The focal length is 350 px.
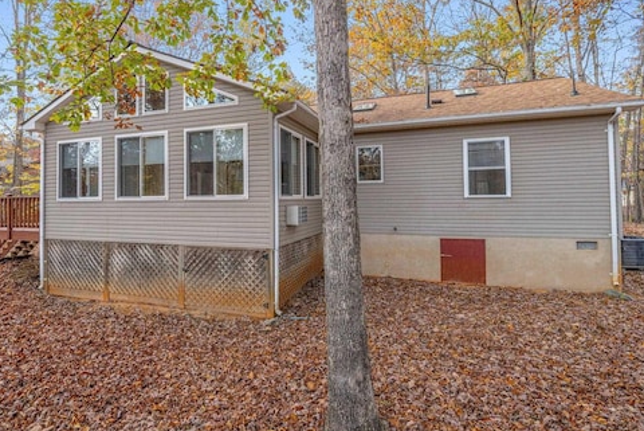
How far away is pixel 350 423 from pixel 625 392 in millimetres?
2909

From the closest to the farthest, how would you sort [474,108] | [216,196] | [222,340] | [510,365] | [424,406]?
[424,406] → [510,365] → [222,340] → [216,196] → [474,108]

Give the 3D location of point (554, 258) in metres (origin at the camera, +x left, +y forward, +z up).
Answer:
(-4.64, 7.74, -0.83)

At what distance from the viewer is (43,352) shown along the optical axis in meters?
5.20

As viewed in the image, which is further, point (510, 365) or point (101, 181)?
point (101, 181)

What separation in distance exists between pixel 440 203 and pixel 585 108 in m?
3.10

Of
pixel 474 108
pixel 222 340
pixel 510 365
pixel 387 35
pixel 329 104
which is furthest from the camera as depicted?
pixel 387 35

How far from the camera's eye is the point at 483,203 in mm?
8066

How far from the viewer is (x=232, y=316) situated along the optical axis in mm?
6668

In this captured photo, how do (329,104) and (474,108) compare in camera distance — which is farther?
(474,108)

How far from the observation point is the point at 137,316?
21.8ft

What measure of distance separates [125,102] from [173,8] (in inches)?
79.8

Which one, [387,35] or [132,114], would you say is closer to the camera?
[132,114]

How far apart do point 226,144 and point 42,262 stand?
18.1 feet

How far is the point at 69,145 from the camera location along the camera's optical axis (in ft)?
24.7

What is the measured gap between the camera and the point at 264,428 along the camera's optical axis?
3.58 metres

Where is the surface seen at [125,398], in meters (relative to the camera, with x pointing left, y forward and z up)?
(2.38, 4.18, -2.19)

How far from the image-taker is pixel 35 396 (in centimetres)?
420

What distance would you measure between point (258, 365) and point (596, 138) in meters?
7.57

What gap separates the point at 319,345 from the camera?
17.3ft

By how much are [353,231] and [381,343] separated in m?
2.70

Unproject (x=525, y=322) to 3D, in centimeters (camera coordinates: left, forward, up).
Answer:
(-310, 595, -163)

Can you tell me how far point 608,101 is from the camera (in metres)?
7.03
